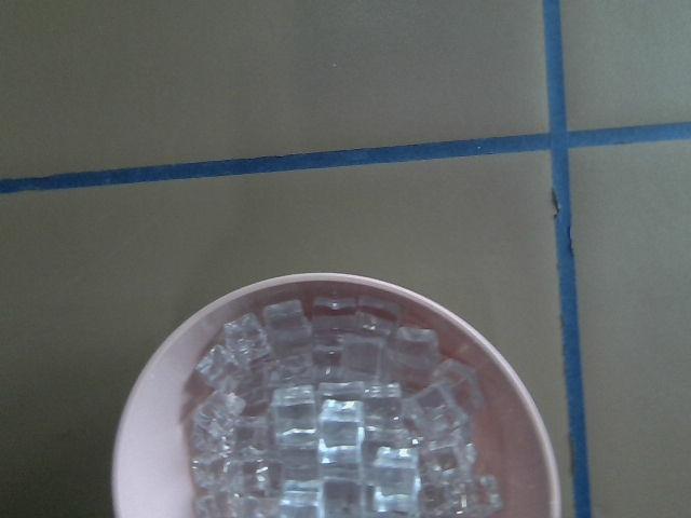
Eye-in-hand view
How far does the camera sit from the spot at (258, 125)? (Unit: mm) It's 325 millimeters away.
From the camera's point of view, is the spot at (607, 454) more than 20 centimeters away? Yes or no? Yes
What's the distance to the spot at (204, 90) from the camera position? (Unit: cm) Around 32.8 centimeters.
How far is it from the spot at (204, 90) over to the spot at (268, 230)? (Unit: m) They're about 0.101 meters apart.
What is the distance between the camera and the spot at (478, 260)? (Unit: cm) Maybe 31.3 centimeters.
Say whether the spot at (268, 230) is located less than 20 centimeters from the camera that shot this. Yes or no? No
